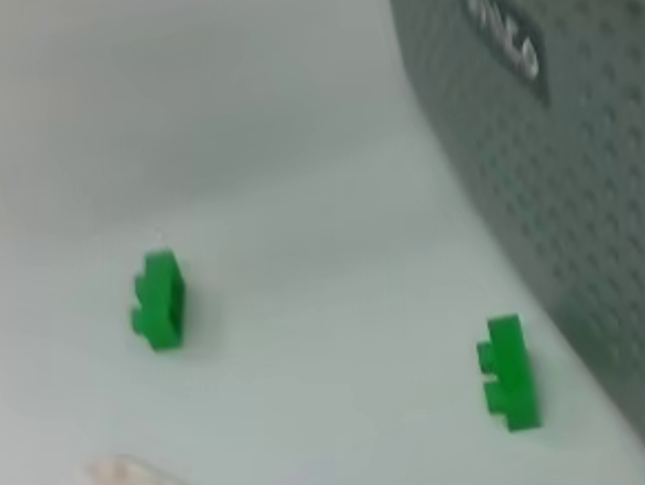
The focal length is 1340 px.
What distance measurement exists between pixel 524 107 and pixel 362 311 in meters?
0.107

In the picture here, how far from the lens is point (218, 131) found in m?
0.496

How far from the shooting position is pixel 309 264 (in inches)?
17.03

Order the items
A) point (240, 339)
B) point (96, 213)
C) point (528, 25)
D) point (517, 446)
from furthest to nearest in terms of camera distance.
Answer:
point (96, 213), point (240, 339), point (517, 446), point (528, 25)

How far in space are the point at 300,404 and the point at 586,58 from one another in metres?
0.150

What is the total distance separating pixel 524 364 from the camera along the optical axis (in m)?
0.366

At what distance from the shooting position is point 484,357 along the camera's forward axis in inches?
14.77

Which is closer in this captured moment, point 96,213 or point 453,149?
point 453,149

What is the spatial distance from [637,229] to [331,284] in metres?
0.152

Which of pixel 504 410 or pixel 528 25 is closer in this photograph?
pixel 528 25

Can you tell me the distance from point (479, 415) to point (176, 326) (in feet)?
0.334

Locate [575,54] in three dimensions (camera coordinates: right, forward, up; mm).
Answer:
(53, 283, 39)

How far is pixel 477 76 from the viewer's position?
0.359m

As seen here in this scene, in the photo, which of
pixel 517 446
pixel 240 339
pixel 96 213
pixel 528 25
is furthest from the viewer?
pixel 96 213

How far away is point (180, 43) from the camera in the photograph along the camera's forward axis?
544mm

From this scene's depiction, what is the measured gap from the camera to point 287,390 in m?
0.393

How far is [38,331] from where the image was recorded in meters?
0.434

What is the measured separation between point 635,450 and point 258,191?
172mm

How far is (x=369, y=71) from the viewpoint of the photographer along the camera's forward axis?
504 millimetres

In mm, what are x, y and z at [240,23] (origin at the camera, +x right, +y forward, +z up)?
(-33, 547, 87)

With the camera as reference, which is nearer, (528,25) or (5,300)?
(528,25)

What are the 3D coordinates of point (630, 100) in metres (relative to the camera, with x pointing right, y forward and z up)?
(0.060, 0.266, 0.028)
